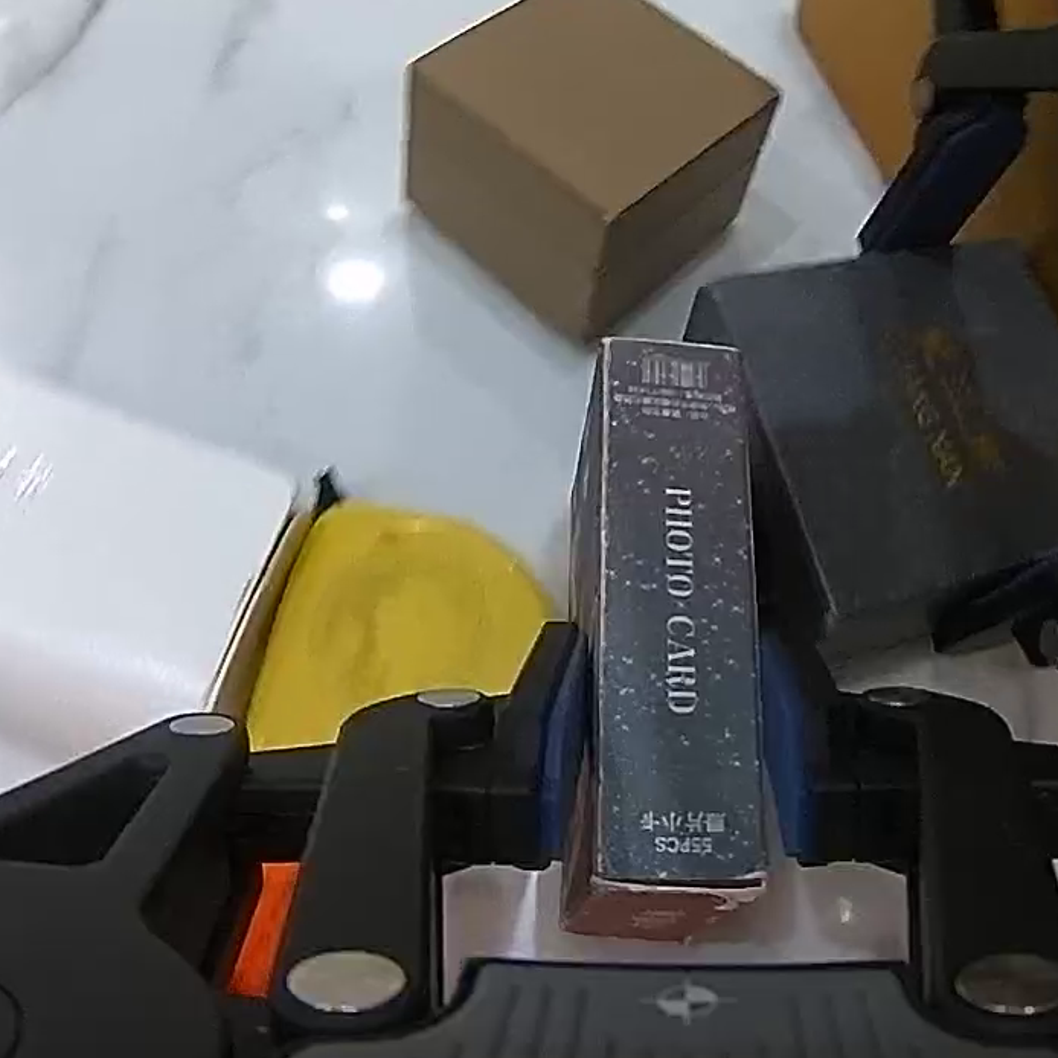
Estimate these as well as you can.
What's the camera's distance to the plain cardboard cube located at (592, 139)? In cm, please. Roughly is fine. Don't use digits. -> twenty-two centimetres
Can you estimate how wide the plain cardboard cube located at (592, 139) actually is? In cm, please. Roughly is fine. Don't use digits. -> seven centimetres
